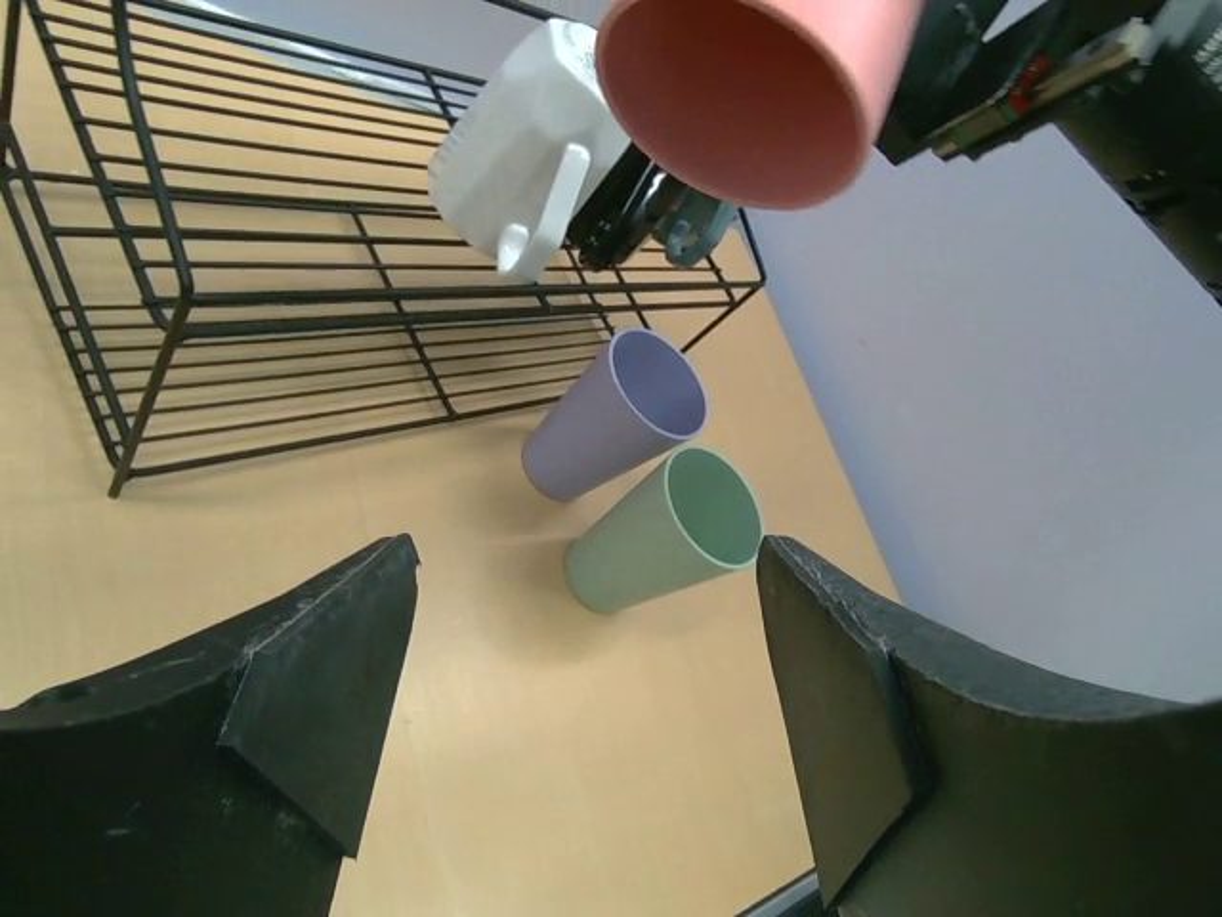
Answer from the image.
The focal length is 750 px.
the green cup at pixel column 646, row 553 grasp width (cm): 7
the green cup at pixel column 646, row 553 max extent (cm): 14
foreground pick, the rack at pixel column 252, row 277 vs the pink cup at pixel column 757, row 100: pink cup
the green cup at pixel column 646, row 553 camera range (cm): 47
